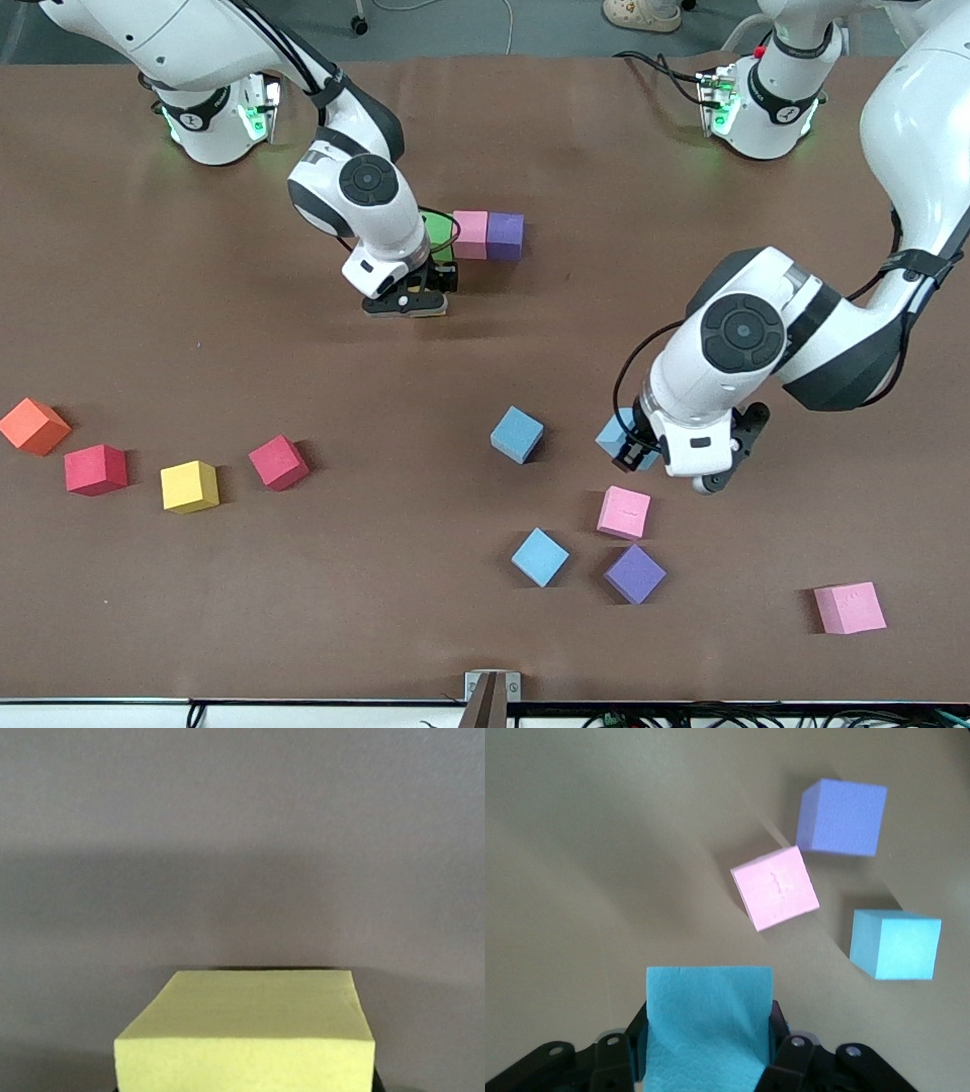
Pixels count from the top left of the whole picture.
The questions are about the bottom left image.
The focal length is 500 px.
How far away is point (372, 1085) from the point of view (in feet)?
0.40

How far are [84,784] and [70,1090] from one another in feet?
0.40

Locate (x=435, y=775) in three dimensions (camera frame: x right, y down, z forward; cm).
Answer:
(6.5, -4.5, 16.1)

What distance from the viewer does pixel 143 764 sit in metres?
0.18

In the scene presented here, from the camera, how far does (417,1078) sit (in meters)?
0.19

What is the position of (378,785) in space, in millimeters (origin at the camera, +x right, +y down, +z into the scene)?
(46, -42, 165)

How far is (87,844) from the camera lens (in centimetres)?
18.7

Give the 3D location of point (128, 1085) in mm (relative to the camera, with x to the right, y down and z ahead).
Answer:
(-26, 40, 121)

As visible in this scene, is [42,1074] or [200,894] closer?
[200,894]

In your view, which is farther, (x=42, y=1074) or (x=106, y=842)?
(x=42, y=1074)

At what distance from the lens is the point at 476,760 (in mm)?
157

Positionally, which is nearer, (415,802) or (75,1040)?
(415,802)

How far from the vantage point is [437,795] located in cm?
16.2

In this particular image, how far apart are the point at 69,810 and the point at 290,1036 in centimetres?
12.1

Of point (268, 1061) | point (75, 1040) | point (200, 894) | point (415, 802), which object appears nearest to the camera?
point (268, 1061)

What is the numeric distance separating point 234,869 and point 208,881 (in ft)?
0.03

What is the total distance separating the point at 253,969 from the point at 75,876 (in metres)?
0.07

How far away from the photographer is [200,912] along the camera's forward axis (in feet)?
0.61

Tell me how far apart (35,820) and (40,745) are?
27 millimetres

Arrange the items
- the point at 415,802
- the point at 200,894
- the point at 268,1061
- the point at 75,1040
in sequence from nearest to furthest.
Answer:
the point at 268,1061 → the point at 415,802 → the point at 200,894 → the point at 75,1040

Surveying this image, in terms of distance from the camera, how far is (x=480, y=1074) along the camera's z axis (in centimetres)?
18.1

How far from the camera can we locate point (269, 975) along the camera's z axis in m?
0.17
